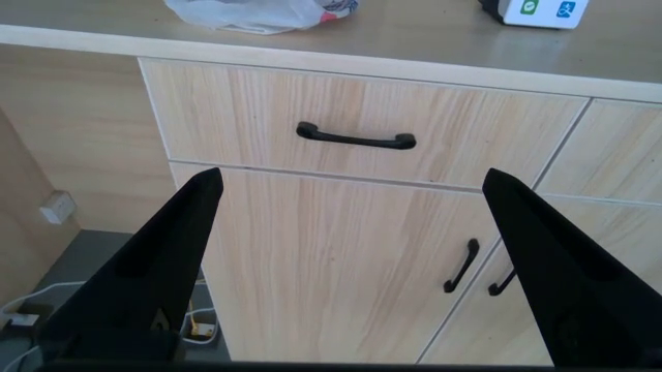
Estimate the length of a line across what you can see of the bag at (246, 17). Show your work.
Physical size ≈ 16.4 cm
Opposite edges: (180, 17), (342, 17)
Apparent size = 342 − 180 = 162 px
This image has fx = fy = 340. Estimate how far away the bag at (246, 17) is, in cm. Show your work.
Distance from the camera = focal length × physical size / apparent size = 340 × 16.4 / 162 = 34.4 cm
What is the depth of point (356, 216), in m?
0.470
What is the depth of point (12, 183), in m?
0.983
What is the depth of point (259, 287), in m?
0.622
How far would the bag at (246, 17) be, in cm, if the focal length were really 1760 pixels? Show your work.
Distance from the camera = focal length × physical size / apparent size = 1760 × 16.4 / 162 = 178.2 cm
